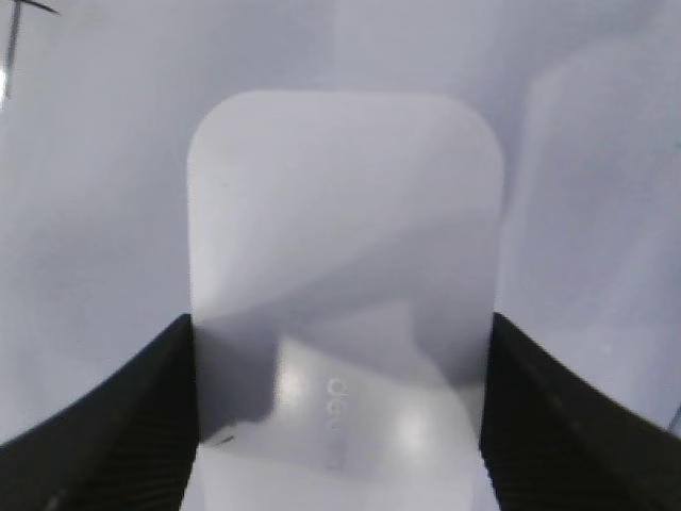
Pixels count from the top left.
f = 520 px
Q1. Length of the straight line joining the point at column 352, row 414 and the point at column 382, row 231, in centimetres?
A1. 3.9

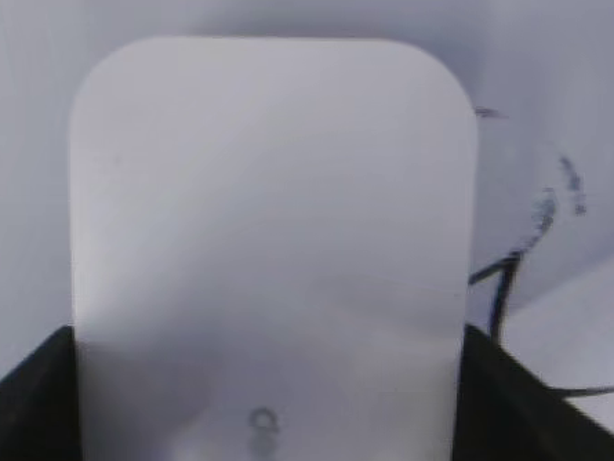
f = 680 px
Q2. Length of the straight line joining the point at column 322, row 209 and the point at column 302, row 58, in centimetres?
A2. 2.2

